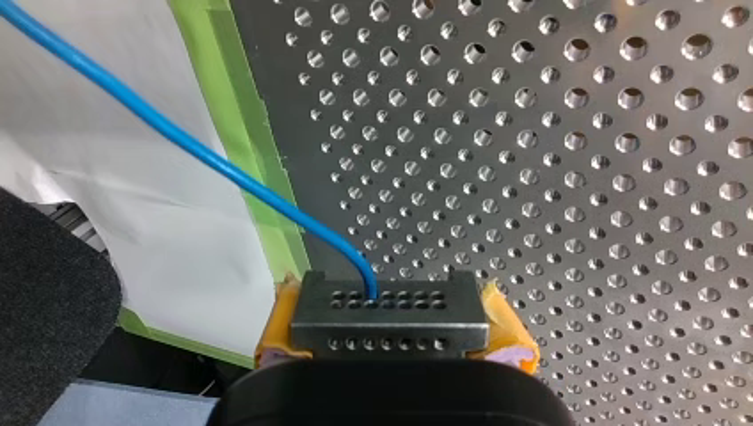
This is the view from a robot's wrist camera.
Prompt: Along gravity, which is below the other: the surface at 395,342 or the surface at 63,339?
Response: The surface at 63,339

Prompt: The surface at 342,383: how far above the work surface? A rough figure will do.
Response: 173 mm

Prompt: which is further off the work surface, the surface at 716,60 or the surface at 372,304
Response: The surface at 372,304

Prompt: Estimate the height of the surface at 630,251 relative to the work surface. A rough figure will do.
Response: 0 mm

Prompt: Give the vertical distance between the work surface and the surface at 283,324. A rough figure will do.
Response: 154 mm

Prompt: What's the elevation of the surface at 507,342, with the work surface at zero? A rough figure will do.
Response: 139 mm

